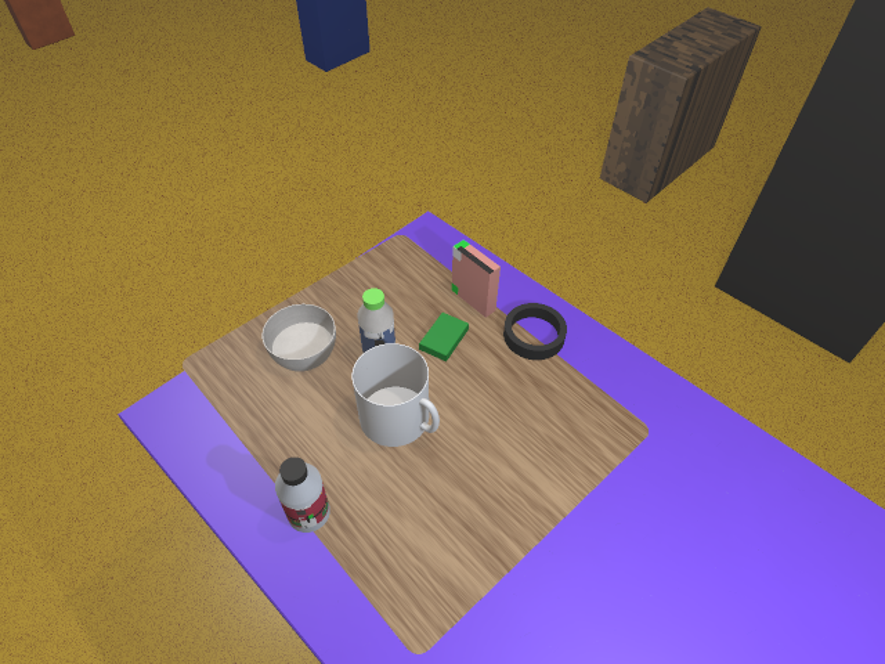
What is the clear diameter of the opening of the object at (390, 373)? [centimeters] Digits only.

9.8

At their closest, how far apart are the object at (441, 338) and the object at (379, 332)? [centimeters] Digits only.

3.6

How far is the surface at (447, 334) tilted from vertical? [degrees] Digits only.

90

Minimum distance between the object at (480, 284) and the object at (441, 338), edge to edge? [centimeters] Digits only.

3.8

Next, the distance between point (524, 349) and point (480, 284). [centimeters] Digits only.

12.2

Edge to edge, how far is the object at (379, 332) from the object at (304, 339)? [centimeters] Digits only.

3.8

